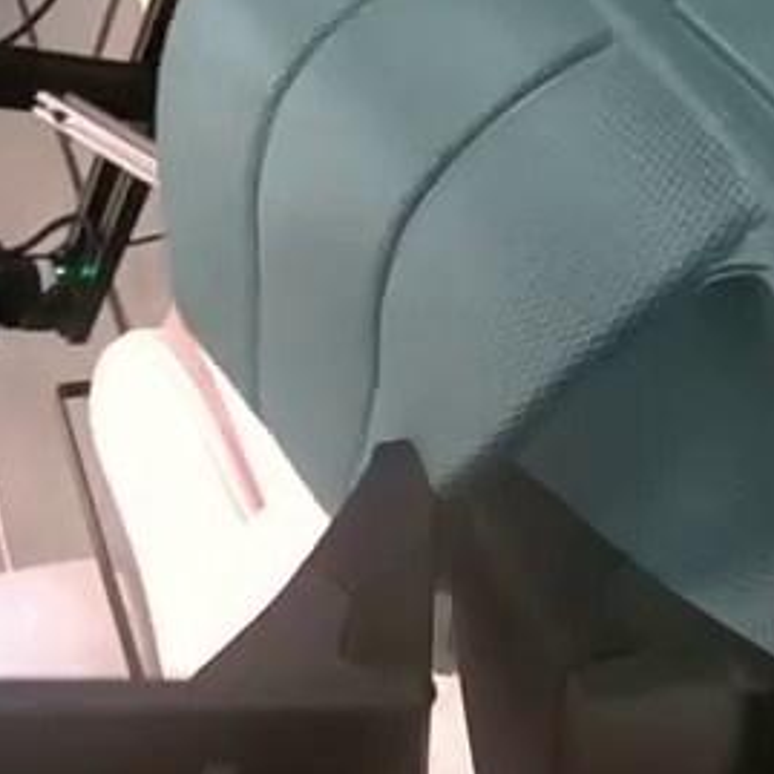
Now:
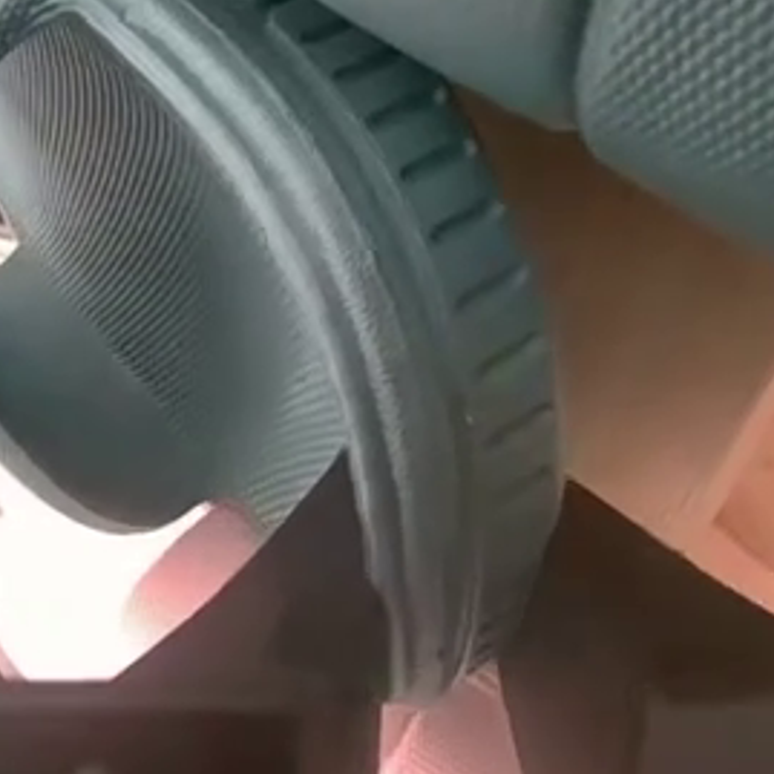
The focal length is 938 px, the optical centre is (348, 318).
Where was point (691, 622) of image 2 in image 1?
on the gripper
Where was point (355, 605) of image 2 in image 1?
on the gripper
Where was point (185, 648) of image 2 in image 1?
on the gripper
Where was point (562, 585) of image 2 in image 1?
on the gripper
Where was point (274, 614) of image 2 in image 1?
on the gripper
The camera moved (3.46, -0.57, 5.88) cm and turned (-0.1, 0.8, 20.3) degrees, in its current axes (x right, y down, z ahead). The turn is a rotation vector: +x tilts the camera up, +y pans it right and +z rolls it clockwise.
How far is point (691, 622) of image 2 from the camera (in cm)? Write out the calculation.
Match in image 1: it moves with the camera, so can't triangulate
Depth: about 6.5 cm
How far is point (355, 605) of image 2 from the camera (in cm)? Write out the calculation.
Match in image 1: it moves with the camera, so can't triangulate
Depth: about 6.8 cm
